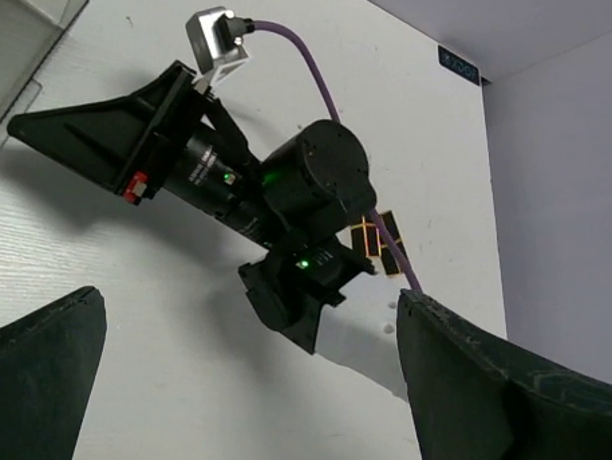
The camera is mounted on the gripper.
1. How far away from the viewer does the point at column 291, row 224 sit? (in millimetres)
374 mm
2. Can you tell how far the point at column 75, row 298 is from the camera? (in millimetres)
128 mm
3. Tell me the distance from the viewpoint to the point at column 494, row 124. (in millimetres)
913 mm
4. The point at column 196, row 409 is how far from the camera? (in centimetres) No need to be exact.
43 cm
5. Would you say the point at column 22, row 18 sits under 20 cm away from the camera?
no
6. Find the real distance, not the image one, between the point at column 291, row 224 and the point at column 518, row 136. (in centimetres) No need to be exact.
63 cm
